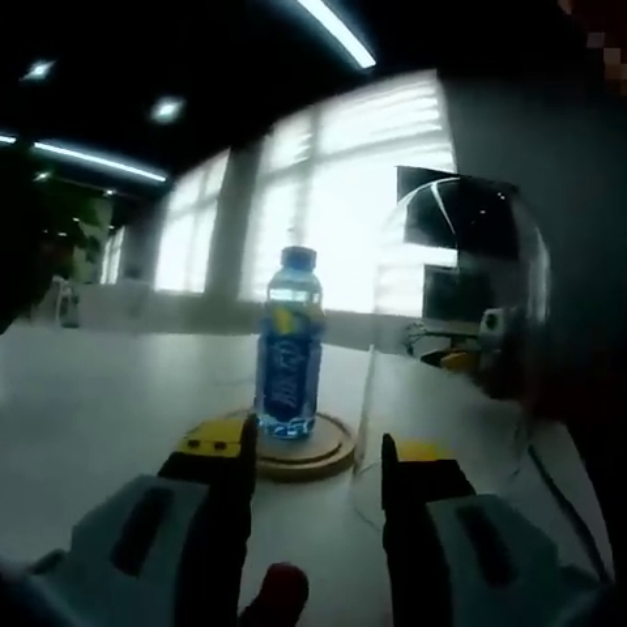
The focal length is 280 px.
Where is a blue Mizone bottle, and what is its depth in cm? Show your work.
Pixel: (294, 320)
Edges: (259, 340), (320, 345)
Size in the image = √((320 - 259)² + (345 - 340)²) = 61 px
Actual size ≈ 6.5 cm
Depth = focal length × actual size / size in the image = 280 × 6.5 / 61 = 29.8 cm
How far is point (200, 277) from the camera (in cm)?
288.4
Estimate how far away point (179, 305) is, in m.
3.159
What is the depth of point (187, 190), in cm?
335.6
